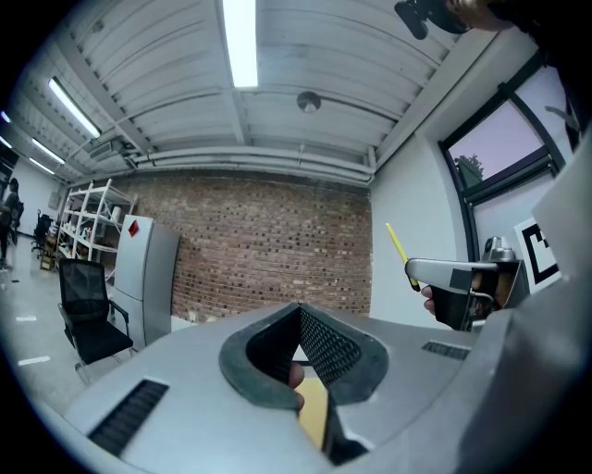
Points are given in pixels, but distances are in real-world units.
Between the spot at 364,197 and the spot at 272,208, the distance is 1.35 m.
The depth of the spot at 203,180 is 1.71 m.
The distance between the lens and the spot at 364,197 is 1.94 m.
